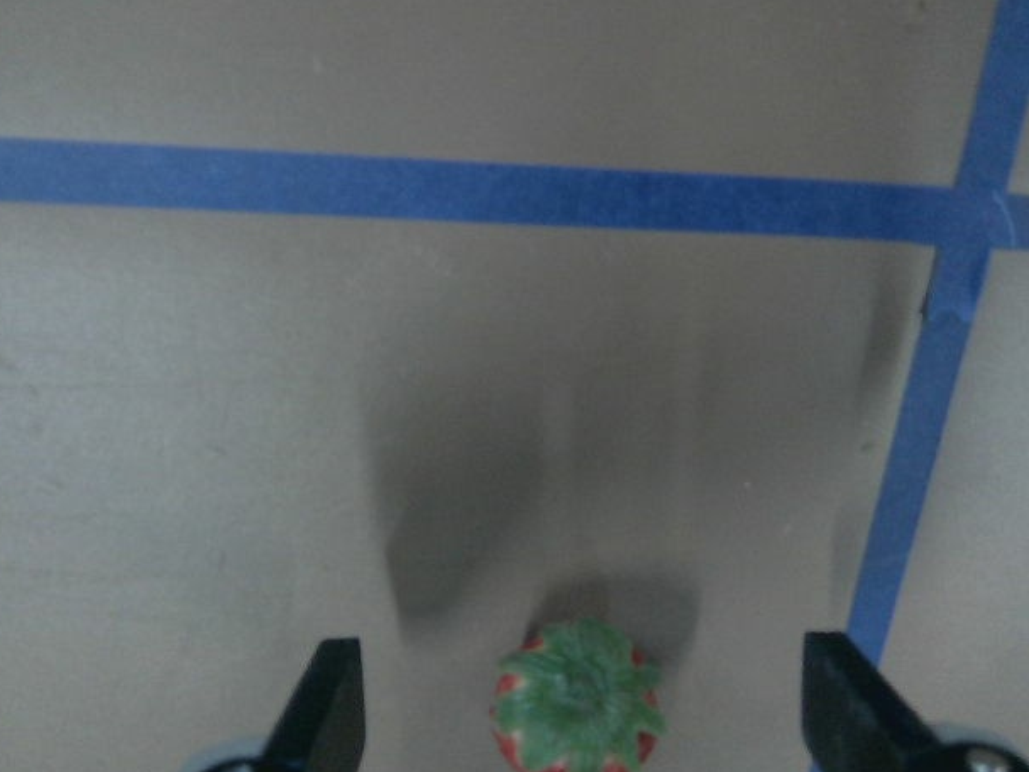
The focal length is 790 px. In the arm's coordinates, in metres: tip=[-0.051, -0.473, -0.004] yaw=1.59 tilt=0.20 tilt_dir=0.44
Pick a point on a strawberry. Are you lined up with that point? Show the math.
Strawberry: at (574, 713)
Spot straight below the gripper: (578, 659)
Error right in the image ~ -0.003 m
Error up in the image ~ 0.002 m
Image right, in the arm's axes = (cos(yaw), sin(yaw)) = (cos(1.59), sin(1.59)) = (-0.019, 1.000)
Image up, in the arm's axes = (-sin(yaw), cos(yaw)) = (-1.000, -0.019)
Move = error right * image right + error up * image up = -0.003 * (-0.019, 1.000) + 0.002 * (-1.000, -0.019) = (-0.002, -0.003) m
Target = tip + move = (-0.051, -0.473) + (-0.002, -0.003) = (-0.053, -0.476) m
Length of the move = sqrt((-0.002)**2 + (-0.003)**2) = 0.004 m
Lined up (within 0.02 m)? 0.004 < 0.02, so yes
